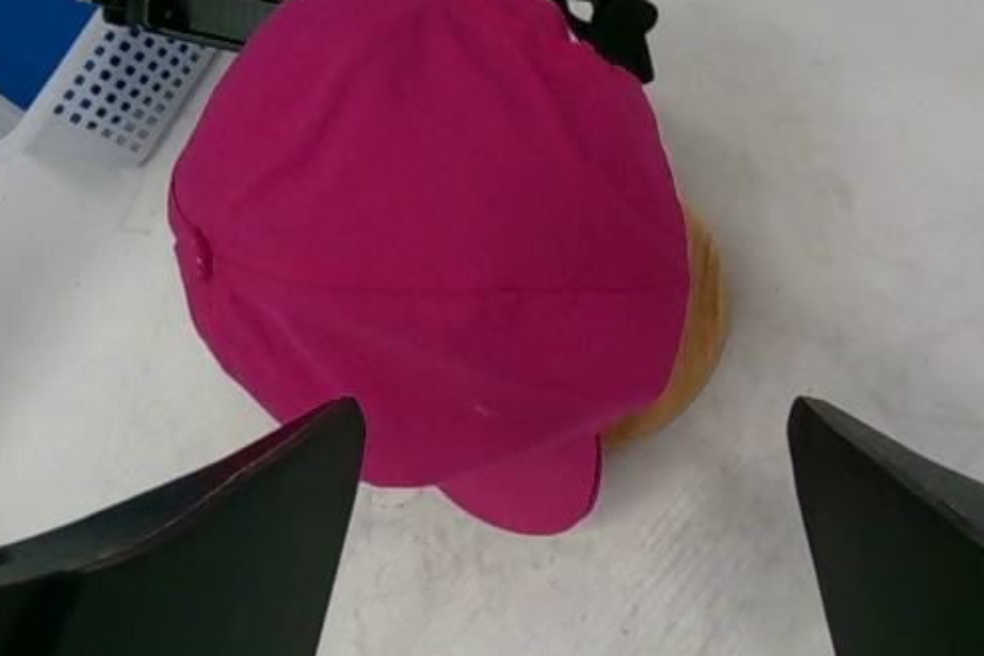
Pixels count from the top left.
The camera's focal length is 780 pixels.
[request] Does the pink brim lie to the right of the gripper in the frame?
[A] No
[B] Yes
[reply] [A] No
[request] Are the parallel jaws to the left of the pink hat?
[A] Yes
[B] No
[reply] [B] No
[request] To get to the pink brim, which way along the depth axis does the pink hat move, closer to the camera or farther from it?
[A] closer
[B] farther
[reply] [B] farther
[request] On screen, must the pink hat move down or up to reach the pink brim?
[A] down
[B] up
[reply] [A] down
